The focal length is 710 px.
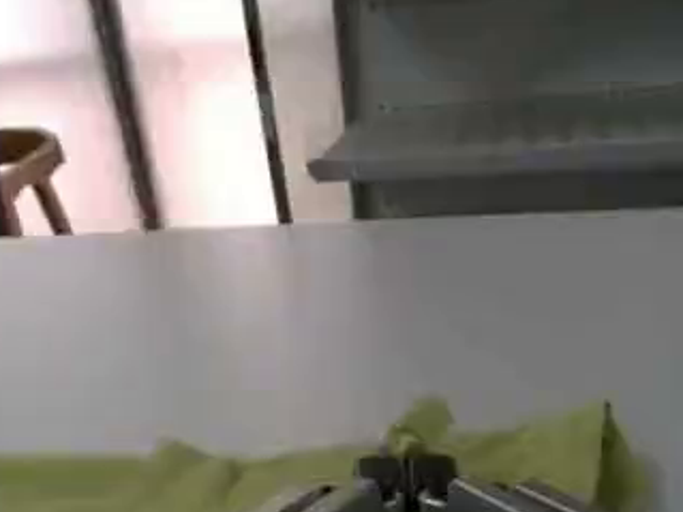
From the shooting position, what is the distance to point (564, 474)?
0.259 metres

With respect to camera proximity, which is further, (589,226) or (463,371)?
(589,226)

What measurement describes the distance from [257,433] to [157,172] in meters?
1.775

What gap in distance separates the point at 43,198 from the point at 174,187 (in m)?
0.395

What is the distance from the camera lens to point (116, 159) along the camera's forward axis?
6.734 ft

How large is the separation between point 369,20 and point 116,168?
934 mm

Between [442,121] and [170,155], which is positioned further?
[170,155]

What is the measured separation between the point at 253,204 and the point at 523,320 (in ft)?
5.232

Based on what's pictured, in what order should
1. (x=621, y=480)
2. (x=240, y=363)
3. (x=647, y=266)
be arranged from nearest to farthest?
1. (x=621, y=480)
2. (x=240, y=363)
3. (x=647, y=266)

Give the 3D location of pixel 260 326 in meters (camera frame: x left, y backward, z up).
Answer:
(0.051, -0.451, -0.045)

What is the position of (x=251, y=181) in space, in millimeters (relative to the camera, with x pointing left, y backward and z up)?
(237, -1937, 195)

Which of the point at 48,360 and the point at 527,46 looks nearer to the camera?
the point at 48,360

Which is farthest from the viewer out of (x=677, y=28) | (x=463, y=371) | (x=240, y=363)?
(x=677, y=28)

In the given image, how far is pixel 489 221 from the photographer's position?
58.8cm

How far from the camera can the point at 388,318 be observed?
0.435 m

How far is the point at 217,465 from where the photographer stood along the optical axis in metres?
0.300

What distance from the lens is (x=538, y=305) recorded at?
42.7 cm

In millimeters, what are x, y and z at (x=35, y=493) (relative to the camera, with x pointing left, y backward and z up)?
(135, -312, -105)

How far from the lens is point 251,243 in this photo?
2.016ft

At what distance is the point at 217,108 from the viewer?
189.4 centimetres

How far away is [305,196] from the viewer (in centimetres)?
186.2

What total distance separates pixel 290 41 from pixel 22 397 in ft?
4.830

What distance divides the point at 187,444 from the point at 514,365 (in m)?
0.168
